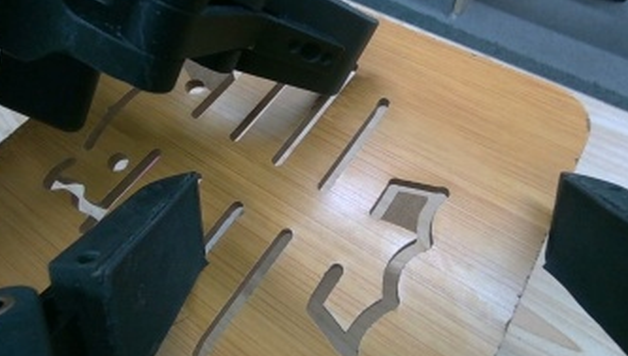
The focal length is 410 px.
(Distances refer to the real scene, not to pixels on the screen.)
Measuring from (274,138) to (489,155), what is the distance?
53 millimetres

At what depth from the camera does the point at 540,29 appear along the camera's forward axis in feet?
4.341

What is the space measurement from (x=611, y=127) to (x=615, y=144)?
0.016m

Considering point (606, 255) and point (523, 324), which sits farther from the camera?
point (523, 324)

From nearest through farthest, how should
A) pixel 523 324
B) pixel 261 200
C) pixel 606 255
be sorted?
pixel 606 255 → pixel 261 200 → pixel 523 324

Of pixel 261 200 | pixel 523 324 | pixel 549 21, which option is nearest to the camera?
pixel 261 200

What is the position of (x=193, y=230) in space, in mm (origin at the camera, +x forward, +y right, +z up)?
(85, -24, -11)

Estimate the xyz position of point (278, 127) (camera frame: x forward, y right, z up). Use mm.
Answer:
(108, -9, 13)

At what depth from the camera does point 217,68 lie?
0.083 m

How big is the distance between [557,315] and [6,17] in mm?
230

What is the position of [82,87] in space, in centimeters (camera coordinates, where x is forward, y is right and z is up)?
(9.4, -5.2, 2.0)

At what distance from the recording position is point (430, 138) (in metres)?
0.100

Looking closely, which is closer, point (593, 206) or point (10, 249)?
point (593, 206)

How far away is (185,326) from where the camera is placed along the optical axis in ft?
0.289

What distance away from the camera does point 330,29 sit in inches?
3.94

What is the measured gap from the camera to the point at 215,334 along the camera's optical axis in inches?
3.42

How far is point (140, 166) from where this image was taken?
0.108 meters

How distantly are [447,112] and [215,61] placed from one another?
58 mm

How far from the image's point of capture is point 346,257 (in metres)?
0.090

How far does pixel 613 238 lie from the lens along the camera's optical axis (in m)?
0.069

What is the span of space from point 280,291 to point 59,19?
63 mm

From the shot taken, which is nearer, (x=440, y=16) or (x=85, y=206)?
(x=85, y=206)

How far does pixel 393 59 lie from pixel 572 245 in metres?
0.066
